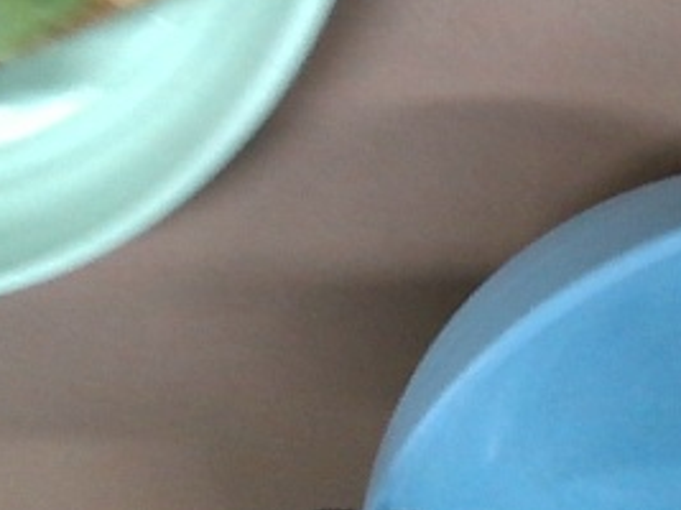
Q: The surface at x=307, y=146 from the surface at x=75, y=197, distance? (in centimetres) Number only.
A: 4.5
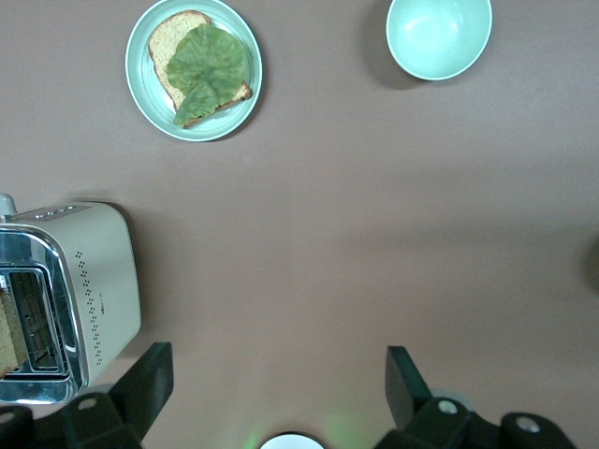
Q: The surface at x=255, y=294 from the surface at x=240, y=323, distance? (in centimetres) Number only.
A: 6.3
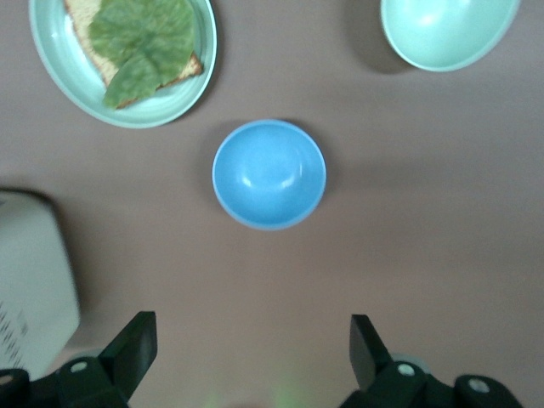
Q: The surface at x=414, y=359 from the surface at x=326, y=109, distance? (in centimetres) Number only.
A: 46.5
